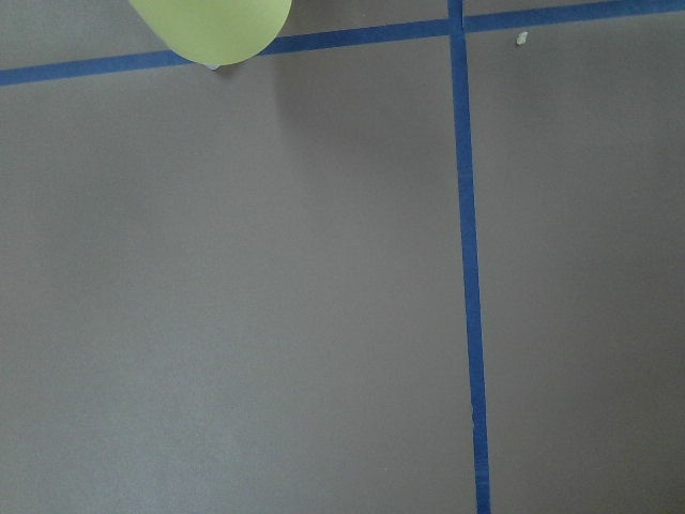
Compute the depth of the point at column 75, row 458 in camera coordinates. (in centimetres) 36.6
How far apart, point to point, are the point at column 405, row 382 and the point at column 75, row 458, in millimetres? 249
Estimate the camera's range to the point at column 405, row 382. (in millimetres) 344
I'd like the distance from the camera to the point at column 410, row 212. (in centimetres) 32.7
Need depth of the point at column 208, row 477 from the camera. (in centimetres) 36.2
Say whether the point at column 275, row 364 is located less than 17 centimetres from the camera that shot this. nope
